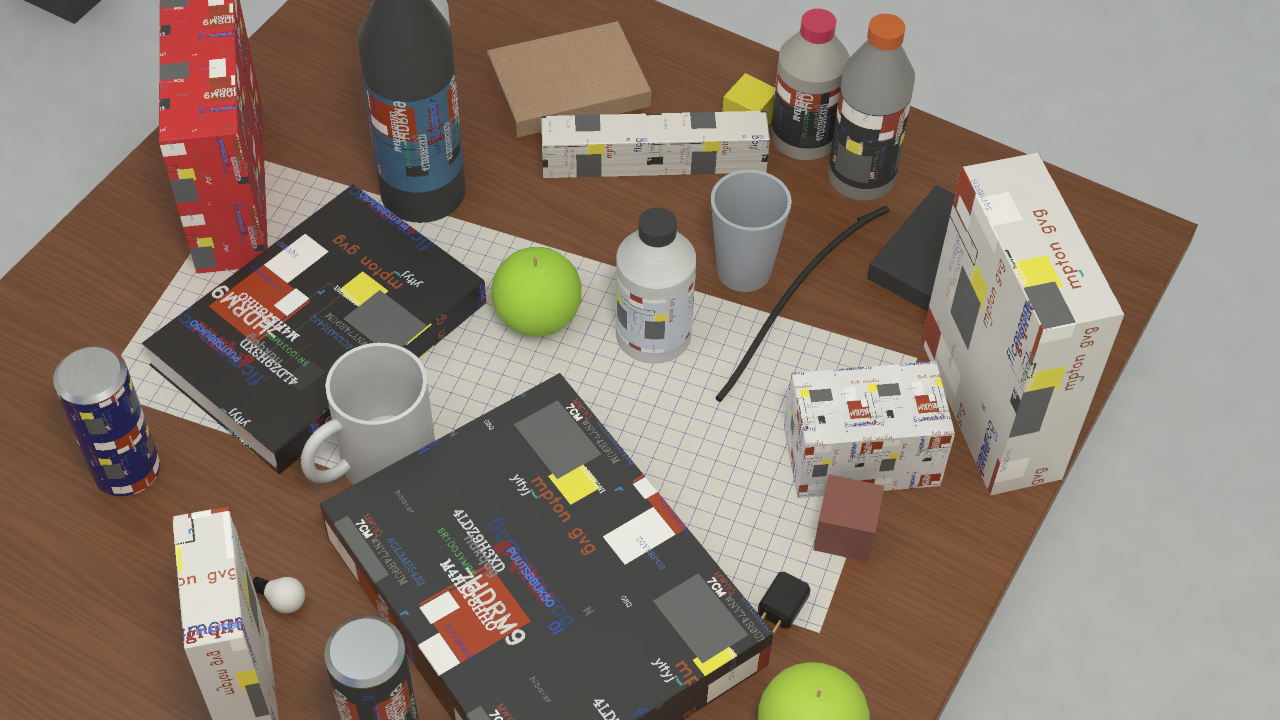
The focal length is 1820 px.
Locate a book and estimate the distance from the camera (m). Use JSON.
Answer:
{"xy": [309, 320], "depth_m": 1.493}

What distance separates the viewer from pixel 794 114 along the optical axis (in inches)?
63.29

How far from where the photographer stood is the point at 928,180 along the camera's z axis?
163.7cm

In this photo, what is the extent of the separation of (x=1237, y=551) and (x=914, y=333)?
2.639ft

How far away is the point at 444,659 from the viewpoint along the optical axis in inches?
50.67

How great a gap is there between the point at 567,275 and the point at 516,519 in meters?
0.231

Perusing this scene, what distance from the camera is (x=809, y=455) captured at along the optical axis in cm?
138.5

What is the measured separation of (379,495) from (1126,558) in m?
1.088

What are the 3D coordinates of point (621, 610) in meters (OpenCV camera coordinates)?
(-0.013, 0.181, 1.313)

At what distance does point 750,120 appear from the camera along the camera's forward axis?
1617 mm

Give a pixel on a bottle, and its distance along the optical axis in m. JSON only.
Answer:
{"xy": [808, 88], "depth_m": 1.577}

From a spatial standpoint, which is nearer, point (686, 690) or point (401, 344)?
point (686, 690)

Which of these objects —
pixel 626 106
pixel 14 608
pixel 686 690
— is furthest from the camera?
pixel 626 106

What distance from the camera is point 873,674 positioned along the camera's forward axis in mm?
1345

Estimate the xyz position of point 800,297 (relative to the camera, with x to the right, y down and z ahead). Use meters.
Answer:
(0.137, -0.053, 1.555)

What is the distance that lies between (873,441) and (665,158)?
14.65 inches

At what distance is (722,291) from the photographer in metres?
1.557

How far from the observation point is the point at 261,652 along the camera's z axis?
1.268 metres

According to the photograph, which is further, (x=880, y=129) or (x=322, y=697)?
(x=880, y=129)
